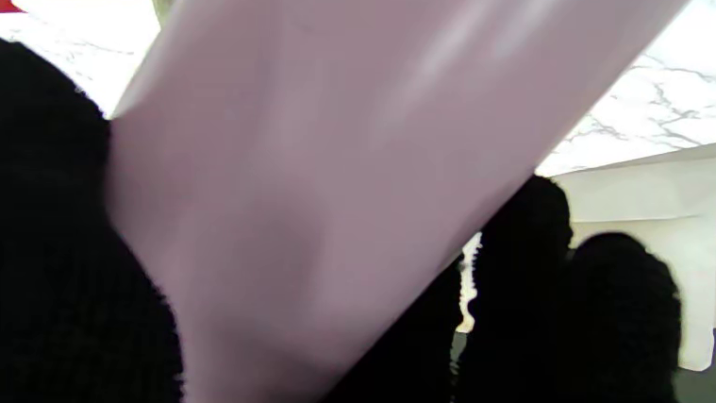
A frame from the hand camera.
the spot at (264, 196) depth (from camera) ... 3 inches.
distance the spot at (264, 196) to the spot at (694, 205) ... 21 inches.
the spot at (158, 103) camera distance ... 4 inches.
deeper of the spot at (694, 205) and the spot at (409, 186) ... The spot at (694, 205).
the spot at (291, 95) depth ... 3 inches.
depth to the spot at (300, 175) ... 3 inches.
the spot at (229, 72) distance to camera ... 3 inches.
